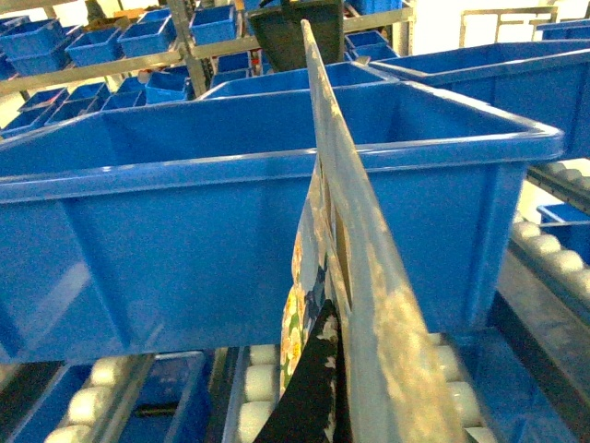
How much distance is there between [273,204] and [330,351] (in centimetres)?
18.8

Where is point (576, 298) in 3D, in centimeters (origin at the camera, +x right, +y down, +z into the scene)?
(25.5, 6.3, 34.5)

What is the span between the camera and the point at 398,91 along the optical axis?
54.5cm

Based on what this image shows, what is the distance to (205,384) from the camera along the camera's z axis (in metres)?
0.821

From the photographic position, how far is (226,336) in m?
0.318

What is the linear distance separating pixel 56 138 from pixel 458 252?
0.515 metres

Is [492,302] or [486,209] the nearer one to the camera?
[486,209]

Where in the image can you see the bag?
(370, 277)

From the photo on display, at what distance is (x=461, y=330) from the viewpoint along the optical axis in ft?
1.037

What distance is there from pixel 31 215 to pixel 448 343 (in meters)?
0.360

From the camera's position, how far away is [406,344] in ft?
0.204

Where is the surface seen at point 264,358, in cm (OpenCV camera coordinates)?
(-3.6, 11.4, 33.2)

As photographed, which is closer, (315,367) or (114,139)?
(315,367)

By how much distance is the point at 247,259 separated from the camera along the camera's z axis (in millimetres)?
279

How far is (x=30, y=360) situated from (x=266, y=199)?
0.264 metres

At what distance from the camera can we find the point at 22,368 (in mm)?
365

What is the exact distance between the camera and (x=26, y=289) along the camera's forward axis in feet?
0.950

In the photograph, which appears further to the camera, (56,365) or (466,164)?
(56,365)
